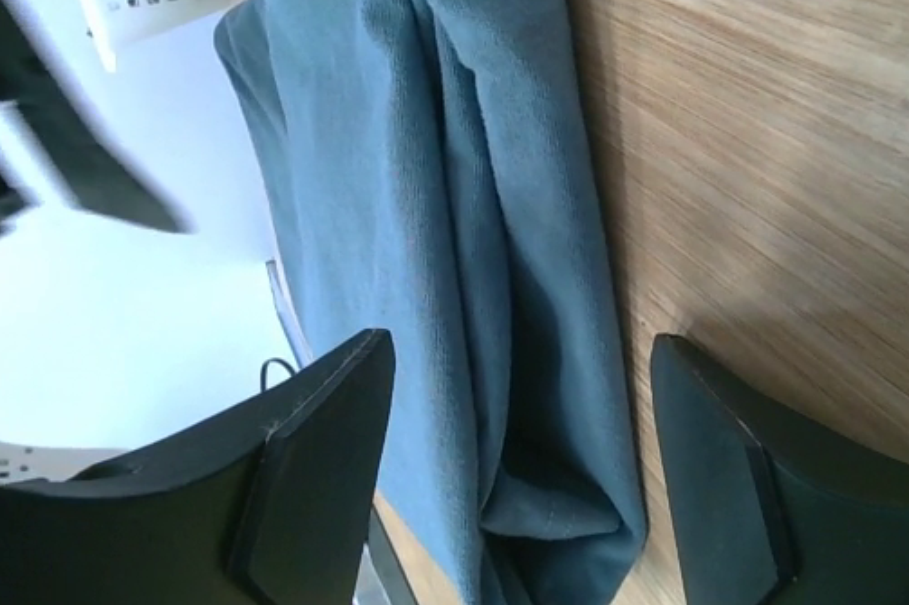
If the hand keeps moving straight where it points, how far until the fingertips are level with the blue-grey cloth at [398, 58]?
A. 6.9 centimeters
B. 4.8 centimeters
B
